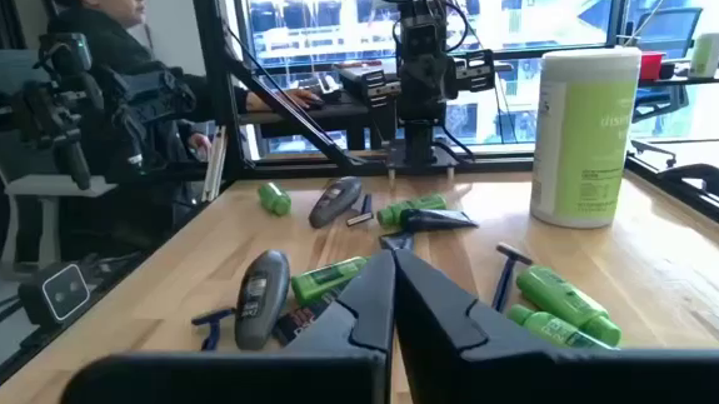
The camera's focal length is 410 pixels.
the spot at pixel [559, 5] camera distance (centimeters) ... 310.7
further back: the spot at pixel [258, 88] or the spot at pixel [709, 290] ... spot at pixel [258, 88]
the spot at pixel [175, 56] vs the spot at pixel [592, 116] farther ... spot at pixel [175, 56]
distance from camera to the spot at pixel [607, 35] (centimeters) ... 312.6
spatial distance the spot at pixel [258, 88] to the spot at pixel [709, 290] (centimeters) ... 67.6
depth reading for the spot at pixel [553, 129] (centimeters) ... 48.6
